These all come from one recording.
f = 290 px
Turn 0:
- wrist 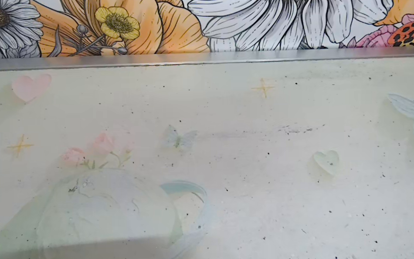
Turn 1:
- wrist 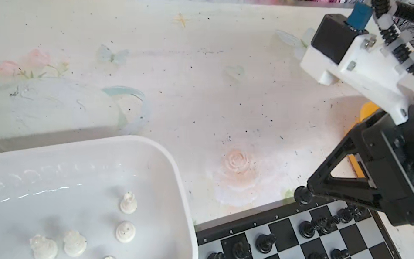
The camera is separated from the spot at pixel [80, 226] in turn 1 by 0.330 m.
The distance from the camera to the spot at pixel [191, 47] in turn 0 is 0.497 m.
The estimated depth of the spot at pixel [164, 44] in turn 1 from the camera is 0.495 m.
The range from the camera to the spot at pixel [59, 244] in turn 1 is 0.318 m.
